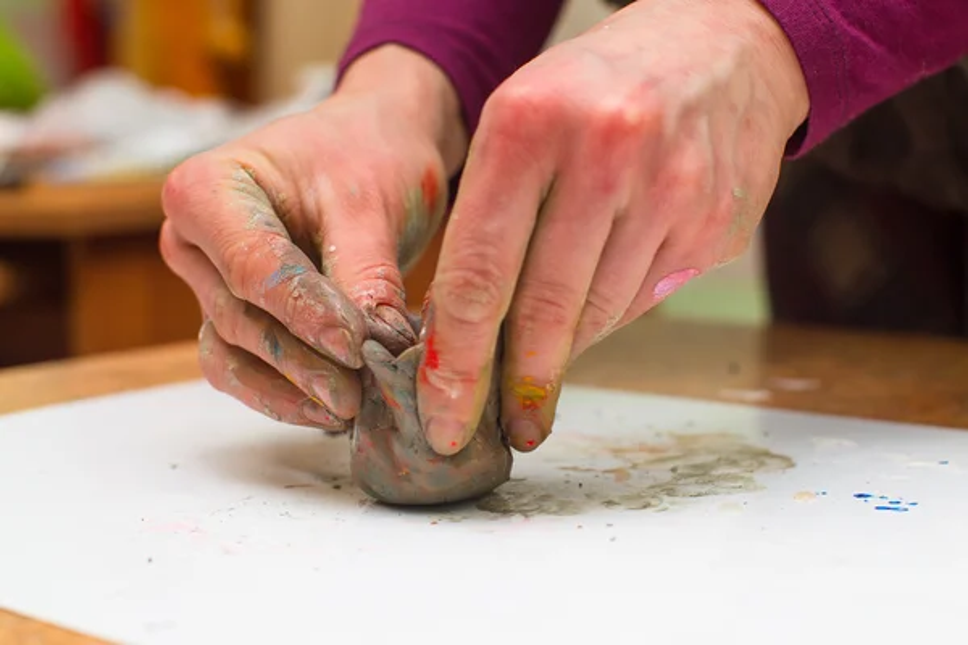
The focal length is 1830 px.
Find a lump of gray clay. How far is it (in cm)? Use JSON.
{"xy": [405, 442], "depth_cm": 47.9}
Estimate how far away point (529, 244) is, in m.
0.46
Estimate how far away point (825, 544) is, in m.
0.44
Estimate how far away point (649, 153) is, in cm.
45.3
